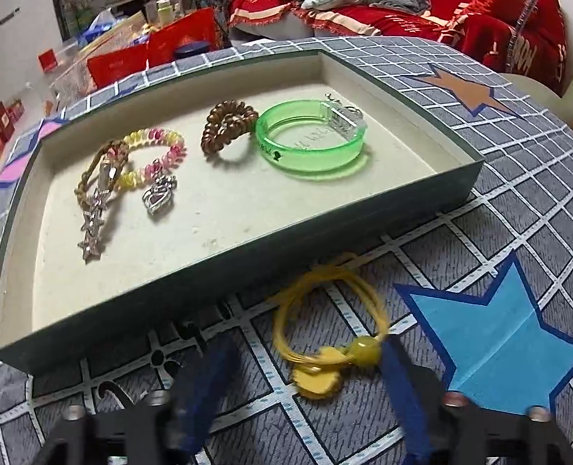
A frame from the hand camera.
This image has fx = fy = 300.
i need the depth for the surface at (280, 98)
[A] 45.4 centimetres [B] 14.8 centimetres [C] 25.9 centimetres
C

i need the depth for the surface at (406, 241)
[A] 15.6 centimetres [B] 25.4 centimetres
A

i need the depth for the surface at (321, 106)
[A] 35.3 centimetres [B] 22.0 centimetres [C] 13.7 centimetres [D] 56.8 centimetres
B

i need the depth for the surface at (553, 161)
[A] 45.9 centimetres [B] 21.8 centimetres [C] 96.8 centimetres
B

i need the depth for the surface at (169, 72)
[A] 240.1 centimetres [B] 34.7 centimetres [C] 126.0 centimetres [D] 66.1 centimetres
B

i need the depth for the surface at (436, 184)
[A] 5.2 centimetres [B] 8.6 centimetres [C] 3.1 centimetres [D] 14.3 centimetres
D

